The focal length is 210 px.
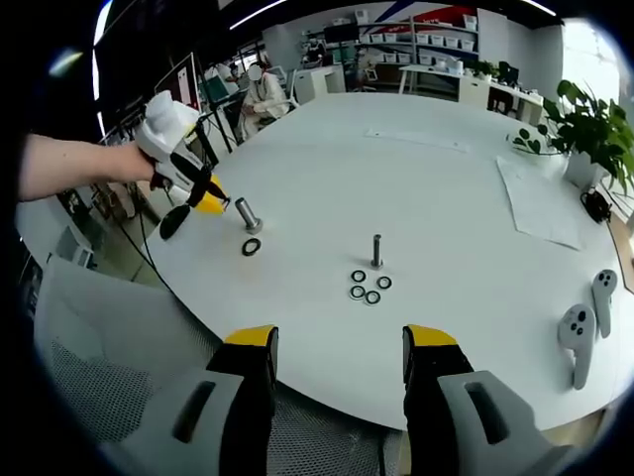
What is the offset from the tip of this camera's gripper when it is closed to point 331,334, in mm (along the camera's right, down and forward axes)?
(-13, 59, 97)

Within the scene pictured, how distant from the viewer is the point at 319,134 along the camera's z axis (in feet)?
1.955

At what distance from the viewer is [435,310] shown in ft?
0.717

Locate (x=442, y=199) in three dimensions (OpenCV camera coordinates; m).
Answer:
(0.195, -0.064, 0.333)

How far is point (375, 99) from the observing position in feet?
2.654

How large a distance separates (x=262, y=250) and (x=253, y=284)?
0.062 metres

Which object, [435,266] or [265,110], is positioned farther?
[265,110]

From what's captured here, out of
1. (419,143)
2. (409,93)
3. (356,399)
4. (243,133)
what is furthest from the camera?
(409,93)

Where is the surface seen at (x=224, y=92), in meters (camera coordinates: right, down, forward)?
(-0.994, -1.316, 1.397)

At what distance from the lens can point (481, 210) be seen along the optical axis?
0.301 metres

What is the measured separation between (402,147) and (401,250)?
31.4cm

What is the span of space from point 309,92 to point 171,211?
3.666 metres

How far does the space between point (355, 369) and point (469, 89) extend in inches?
120.94

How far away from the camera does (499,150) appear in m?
0.425

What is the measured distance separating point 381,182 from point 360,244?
151 mm

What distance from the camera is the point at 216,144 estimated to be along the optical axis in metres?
2.046

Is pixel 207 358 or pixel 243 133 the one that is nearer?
pixel 207 358

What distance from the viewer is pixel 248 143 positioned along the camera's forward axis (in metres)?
0.680

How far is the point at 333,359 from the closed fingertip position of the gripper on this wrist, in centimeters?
11.3

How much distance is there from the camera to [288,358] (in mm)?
211

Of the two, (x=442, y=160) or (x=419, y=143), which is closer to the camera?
(x=442, y=160)

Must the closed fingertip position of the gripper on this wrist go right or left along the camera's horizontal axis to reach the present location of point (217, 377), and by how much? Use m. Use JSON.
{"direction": "left", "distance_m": 0.053}

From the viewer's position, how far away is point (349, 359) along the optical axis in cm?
20.2

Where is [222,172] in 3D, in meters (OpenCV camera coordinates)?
(-0.339, -0.197, 0.560)

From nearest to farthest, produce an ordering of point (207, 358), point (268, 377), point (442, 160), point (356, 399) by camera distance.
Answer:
point (268, 377)
point (356, 399)
point (207, 358)
point (442, 160)

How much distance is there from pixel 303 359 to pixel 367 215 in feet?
0.768

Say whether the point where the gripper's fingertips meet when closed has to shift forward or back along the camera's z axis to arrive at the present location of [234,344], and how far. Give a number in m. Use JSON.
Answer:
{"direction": "back", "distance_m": 0.049}
